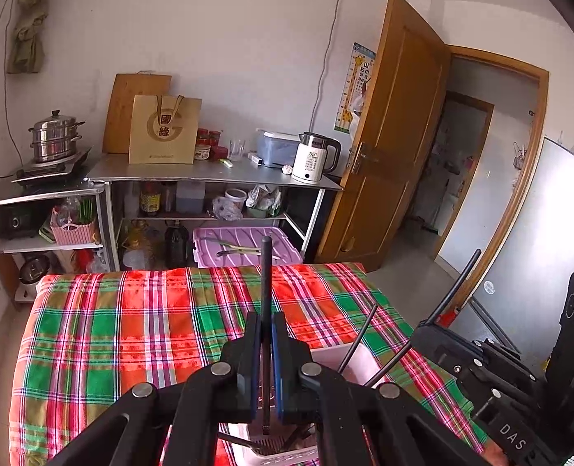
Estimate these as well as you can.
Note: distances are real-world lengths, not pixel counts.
Measured point to point, the spot at pixel (251,175) and the spot at pixel (409,292) are 164 cm apart.
In the depth comparison of the spot at pixel (409,292) and the spot at pixel (409,150), the closer one is the spot at pixel (409,150).
In the comparison between the spot at pixel (477,331) and the spot at pixel (445,75), the closer to the camera is the spot at pixel (477,331).
Looking at the spot at pixel (122,333) and the spot at pixel (182,288), the one further back is the spot at pixel (182,288).
